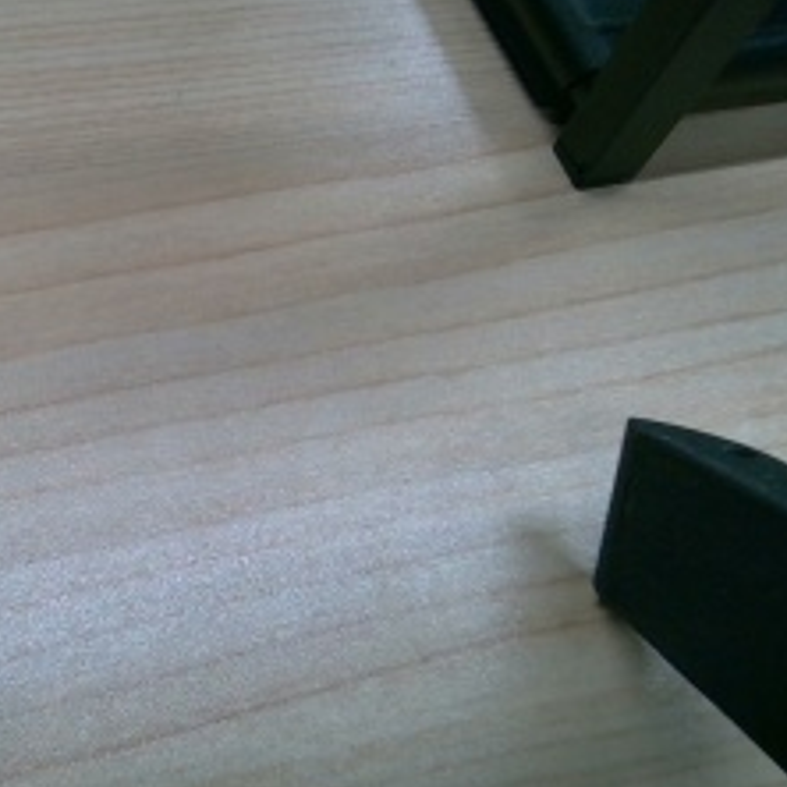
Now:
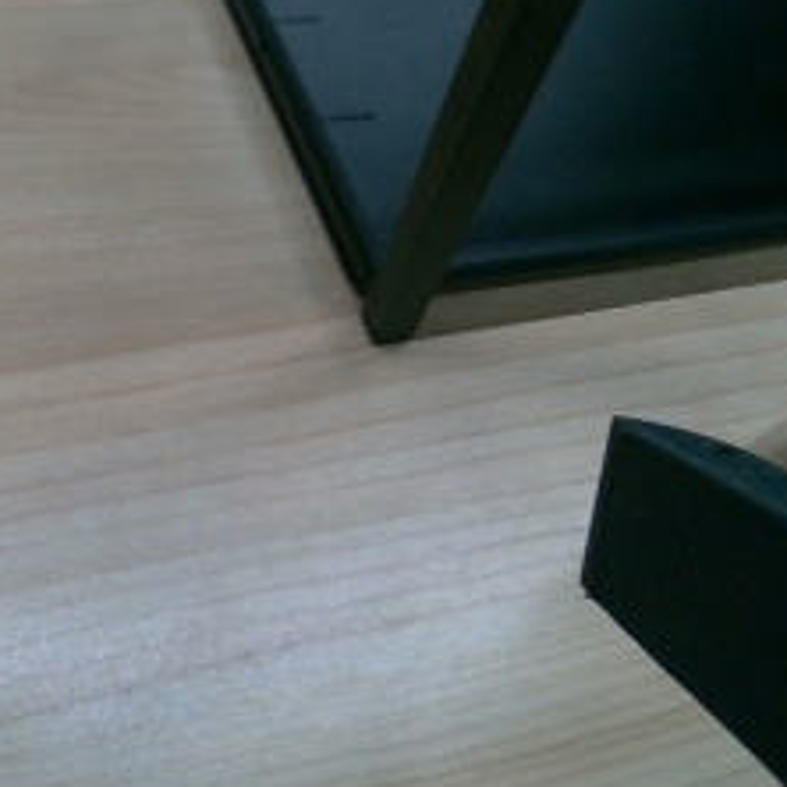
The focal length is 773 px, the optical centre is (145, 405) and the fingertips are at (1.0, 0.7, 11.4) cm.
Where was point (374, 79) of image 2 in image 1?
out of view
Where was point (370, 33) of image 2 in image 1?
out of view
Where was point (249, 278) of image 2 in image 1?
[386, 97]
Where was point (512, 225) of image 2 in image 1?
out of view
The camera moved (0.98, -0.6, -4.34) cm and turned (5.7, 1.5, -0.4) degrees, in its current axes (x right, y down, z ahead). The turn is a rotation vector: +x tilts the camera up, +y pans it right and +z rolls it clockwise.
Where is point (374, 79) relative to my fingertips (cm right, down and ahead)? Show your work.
In image 1: out of view, so can't triangulate
Depth by eye: about 17.2 cm
Right of the camera = (x - centre x) * depth / focal length = (374 - 145) * 17.2 / 773 = 5.1 cm
Down from the camera = (y - centre y) * depth / focal length = (79 - 405) * 17.2 / 773 = -7.3 cm
From the fingertips = (right, down, depth) - fingertips = (5.1, -7.3, 17.2) - (1.0, 0.7, 11.4) = (4.1, -8.0, 5.8) cm
Would the fingertips close on that exact spot? no
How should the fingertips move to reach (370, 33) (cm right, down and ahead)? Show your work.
In image 1: out of view, so can't triangulate
Depth by eye: about 18.1 cm
Right of the camera = (x - centre x) * depth / focal length = (370 - 145) * 18.1 / 773 = 5.3 cm
Down from the camera = (y - centre y) * depth / focal length = (33 - 405) * 18.1 / 773 = -8.7 cm
From the fingertips = (right, down, depth) - fingertips = (5.3, -8.7, 18.1) - (1.0, 0.7, 11.4) = (4.3, -9.4, 6.7) cm
Would the fingertips close on that exact spot? no
